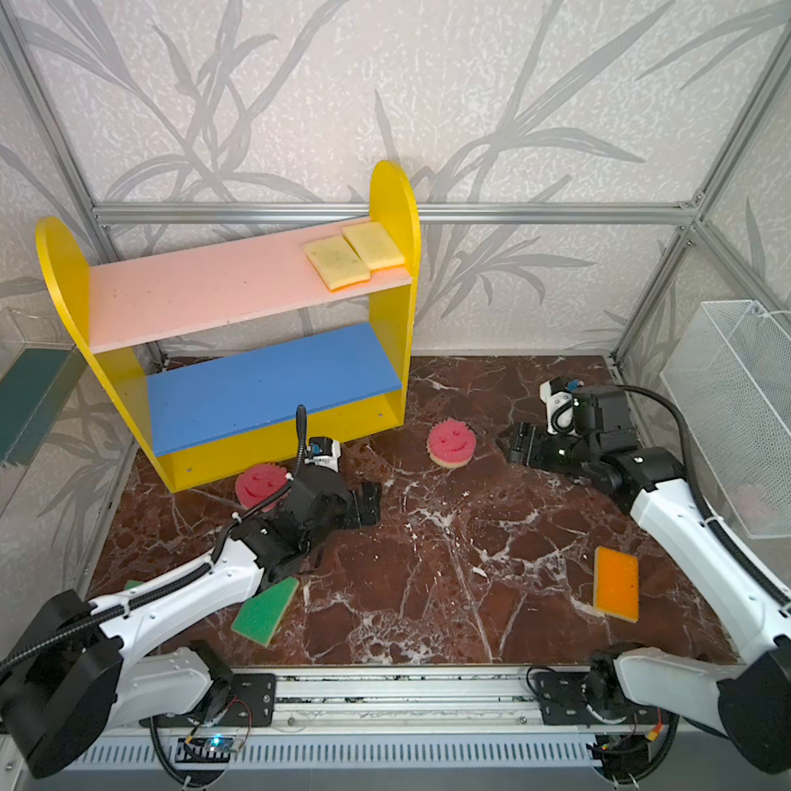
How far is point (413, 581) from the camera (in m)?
0.874
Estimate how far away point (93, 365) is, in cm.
70.2
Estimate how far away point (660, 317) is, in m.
1.129
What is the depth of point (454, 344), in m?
1.265
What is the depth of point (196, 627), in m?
0.824
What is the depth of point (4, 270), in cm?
76.4
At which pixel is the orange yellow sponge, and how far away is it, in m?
(616, 579), 0.865 m
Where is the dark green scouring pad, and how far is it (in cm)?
(17, 415), 64.6 cm
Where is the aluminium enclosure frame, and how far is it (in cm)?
(176, 213), 95.4 cm
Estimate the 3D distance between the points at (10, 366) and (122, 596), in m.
0.503
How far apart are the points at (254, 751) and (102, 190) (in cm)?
100.8
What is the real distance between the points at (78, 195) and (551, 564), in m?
1.118
